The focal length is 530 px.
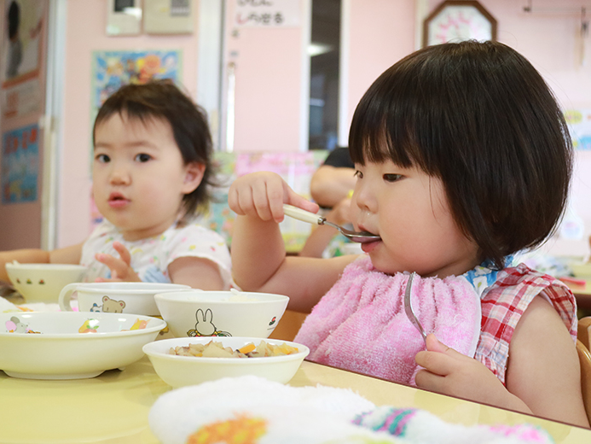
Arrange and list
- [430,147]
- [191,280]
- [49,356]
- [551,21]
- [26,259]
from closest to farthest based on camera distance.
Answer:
[49,356] → [430,147] → [191,280] → [26,259] → [551,21]

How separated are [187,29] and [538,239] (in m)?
3.64

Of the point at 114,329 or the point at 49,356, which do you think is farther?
the point at 114,329

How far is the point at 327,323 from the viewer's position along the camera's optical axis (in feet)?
2.92

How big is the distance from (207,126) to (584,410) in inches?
50.9

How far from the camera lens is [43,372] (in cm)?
48

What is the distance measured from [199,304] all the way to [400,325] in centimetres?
34

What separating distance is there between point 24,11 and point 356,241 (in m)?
4.79

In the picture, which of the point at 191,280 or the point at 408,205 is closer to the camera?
the point at 408,205

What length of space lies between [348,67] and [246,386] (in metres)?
3.79

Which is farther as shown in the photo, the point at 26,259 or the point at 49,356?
the point at 26,259

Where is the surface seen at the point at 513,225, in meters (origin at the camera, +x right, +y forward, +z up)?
(0.34, 0.81, -0.01)

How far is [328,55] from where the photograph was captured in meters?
3.94

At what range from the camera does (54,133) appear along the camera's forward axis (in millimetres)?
4204

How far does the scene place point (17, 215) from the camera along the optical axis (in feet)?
15.6

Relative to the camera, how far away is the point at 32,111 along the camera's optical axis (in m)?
4.44

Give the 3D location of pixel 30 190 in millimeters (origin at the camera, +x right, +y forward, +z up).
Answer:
(-2250, 4536, 264)

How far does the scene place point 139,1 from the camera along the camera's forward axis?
405 cm

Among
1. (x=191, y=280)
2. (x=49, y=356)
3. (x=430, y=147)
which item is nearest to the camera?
(x=49, y=356)

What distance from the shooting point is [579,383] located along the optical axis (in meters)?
0.71

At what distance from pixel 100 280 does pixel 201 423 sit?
780 mm

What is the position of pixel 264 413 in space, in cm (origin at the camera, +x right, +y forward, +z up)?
(-2, 30, -11)

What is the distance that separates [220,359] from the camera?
41 centimetres
